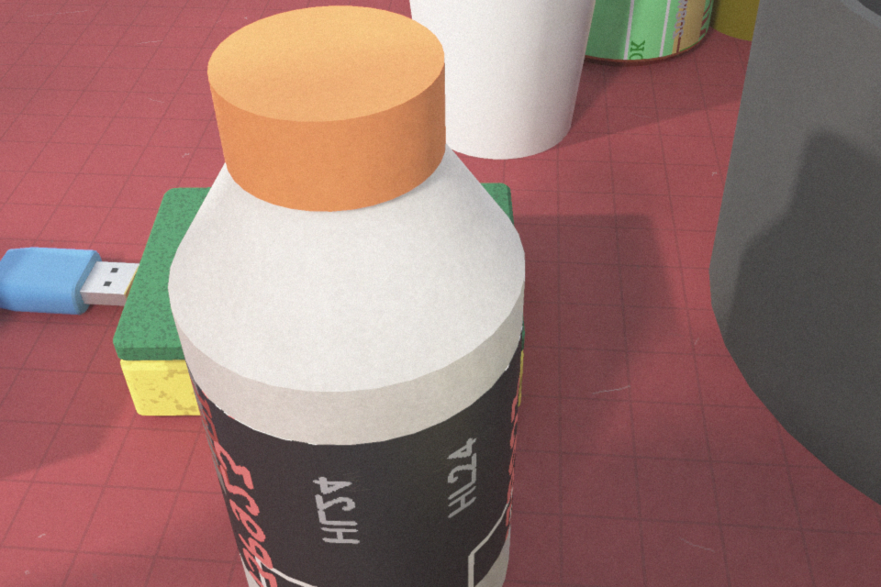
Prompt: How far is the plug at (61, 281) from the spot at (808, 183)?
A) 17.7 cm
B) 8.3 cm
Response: A

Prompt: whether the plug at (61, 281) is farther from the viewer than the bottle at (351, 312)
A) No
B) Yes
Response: B

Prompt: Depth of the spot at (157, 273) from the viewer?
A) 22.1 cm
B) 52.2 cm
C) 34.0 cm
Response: A

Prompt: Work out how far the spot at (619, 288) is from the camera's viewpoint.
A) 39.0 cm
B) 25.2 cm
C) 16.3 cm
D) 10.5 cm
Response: B

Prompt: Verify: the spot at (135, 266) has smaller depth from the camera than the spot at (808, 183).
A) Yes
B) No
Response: B

